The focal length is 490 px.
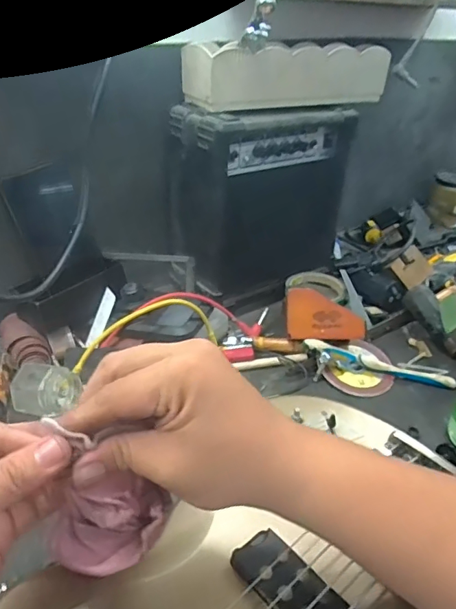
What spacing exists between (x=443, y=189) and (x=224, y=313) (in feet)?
2.06

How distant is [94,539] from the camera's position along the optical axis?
0.29 m

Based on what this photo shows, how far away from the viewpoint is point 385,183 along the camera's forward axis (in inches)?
39.32

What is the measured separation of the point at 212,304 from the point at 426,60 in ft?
2.17

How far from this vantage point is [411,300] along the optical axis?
678mm

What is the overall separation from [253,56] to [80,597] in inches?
21.69

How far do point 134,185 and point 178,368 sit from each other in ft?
1.44

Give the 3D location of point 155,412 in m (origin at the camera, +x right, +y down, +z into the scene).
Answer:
(-0.040, 0.059, 0.266)

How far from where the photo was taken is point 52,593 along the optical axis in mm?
326

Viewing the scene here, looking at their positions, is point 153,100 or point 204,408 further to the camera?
point 153,100

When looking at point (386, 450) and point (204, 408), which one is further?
point (386, 450)

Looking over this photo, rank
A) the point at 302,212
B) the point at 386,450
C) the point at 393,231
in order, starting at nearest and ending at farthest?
1. the point at 386,450
2. the point at 302,212
3. the point at 393,231

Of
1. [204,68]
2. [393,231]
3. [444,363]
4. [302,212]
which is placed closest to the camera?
[204,68]

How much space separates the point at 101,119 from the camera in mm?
591

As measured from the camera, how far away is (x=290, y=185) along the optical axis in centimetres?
69.8

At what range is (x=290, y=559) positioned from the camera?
34.3 cm

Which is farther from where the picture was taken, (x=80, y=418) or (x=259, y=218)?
(x=259, y=218)

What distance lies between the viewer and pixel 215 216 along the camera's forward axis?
0.62 metres

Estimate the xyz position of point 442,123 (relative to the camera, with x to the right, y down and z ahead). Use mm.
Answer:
(431, -364, 980)

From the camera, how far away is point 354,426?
1.523 feet

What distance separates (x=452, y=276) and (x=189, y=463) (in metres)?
0.62

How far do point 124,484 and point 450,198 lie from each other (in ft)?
3.10

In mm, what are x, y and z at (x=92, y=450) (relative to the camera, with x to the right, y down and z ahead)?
(-77, 83, 277)
